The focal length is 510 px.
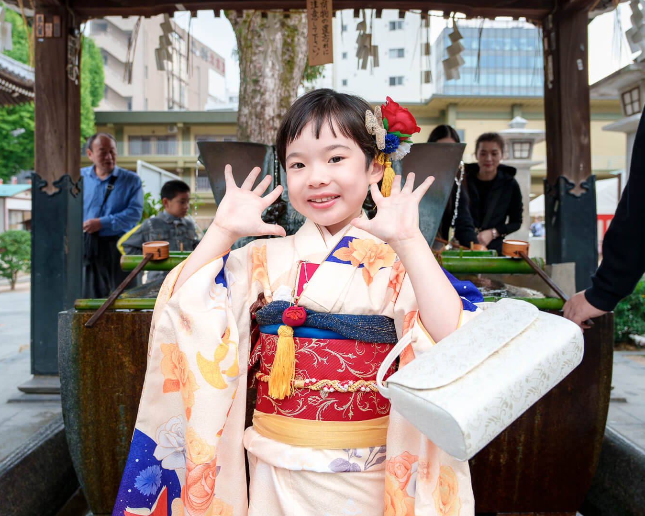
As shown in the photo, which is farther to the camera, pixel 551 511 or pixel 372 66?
pixel 372 66

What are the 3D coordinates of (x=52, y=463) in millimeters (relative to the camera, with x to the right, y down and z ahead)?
(-1397, 1064, 2603)

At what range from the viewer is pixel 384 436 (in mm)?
1401

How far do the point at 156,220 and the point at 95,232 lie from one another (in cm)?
71

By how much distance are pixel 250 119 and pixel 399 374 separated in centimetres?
555

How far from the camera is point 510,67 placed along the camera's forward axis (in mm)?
32063

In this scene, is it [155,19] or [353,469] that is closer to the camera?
[353,469]

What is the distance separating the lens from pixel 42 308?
12.4ft

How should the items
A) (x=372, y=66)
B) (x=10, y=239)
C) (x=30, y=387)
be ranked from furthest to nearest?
(x=10, y=239)
(x=372, y=66)
(x=30, y=387)

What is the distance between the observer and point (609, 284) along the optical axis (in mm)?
1717

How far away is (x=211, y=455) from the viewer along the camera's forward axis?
134 cm

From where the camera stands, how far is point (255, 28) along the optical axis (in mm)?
6109

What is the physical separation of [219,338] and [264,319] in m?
0.14

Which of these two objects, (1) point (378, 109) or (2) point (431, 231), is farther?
(2) point (431, 231)

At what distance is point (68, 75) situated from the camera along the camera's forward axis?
3.80 meters

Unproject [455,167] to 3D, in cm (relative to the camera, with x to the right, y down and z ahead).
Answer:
(76, -52, 292)

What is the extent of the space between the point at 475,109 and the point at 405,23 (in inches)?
563

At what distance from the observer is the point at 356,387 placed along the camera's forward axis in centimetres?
137

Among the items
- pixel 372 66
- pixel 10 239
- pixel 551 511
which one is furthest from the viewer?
pixel 10 239

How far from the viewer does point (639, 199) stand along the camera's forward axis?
1.62m

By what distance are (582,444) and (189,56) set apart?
3.86m

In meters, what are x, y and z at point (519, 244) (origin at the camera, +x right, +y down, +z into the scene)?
(0.87, -0.06, 2.26)

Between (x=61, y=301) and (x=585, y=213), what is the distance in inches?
159
